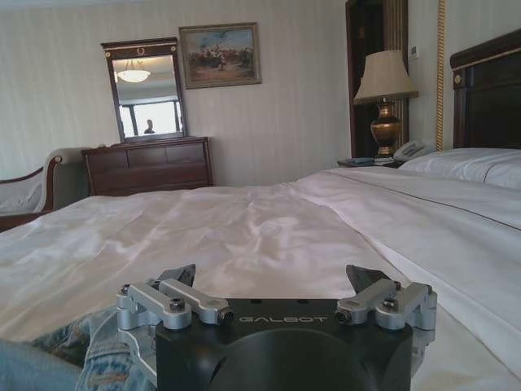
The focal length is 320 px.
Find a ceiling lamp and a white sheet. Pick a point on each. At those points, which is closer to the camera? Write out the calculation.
Ceiling lamp: pixel (133, 75), depth ≈ 323.2 cm
White sheet: pixel (281, 240), depth ≈ 70.2 cm
Compare the depths: 70.2 < 323.2
Closer: white sheet
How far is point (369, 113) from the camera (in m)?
3.388
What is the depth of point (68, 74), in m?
3.204
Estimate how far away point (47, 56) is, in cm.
315.5
